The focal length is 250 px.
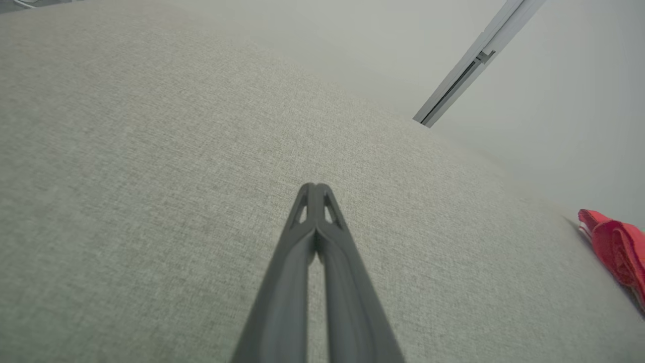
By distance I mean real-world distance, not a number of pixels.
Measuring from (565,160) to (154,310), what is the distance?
103.1cm

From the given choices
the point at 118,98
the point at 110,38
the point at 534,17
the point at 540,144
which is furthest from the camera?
the point at 540,144

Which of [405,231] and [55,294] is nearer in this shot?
[55,294]

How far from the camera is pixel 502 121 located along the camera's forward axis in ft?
2.287

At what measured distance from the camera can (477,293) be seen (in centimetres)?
19.5

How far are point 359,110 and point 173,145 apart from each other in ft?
0.782

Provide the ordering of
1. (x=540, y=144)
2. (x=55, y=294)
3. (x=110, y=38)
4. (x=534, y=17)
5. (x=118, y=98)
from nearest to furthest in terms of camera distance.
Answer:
(x=55, y=294)
(x=118, y=98)
(x=110, y=38)
(x=534, y=17)
(x=540, y=144)

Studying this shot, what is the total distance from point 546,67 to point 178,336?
861 millimetres

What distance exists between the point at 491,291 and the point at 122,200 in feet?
0.900

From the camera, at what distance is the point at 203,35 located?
313mm

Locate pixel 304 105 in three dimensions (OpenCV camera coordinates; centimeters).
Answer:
(-2.0, -7.7, 28.0)

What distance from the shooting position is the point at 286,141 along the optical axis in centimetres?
22.0

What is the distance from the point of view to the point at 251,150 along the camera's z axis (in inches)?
7.61

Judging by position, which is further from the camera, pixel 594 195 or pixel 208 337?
pixel 594 195

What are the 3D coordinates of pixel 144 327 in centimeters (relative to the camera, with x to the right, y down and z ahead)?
(-7.6, 6.6, 10.1)

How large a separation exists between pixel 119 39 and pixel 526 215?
0.525m

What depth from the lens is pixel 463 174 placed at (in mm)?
334

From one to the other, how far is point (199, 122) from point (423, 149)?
10.71 inches

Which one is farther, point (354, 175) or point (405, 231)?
point (354, 175)

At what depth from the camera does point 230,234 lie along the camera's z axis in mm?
143

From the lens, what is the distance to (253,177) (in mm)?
176

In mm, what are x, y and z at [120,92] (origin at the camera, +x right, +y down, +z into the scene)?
(-153, -61, 182)

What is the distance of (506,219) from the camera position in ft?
0.975
